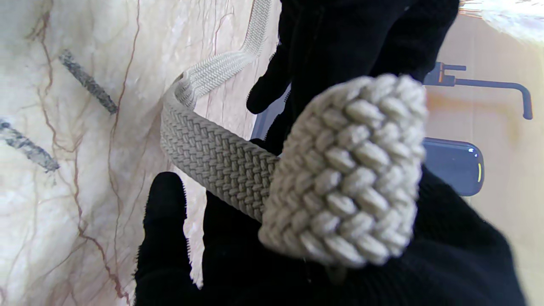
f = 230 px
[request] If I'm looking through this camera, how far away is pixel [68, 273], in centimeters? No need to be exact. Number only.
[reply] 17
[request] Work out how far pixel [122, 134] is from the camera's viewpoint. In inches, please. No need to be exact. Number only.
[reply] 7
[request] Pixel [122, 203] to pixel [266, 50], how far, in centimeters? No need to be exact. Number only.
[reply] 40
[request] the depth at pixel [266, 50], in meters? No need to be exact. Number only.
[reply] 0.48
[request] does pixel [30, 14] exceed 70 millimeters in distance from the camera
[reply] Yes
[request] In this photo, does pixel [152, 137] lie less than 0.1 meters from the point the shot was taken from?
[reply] No
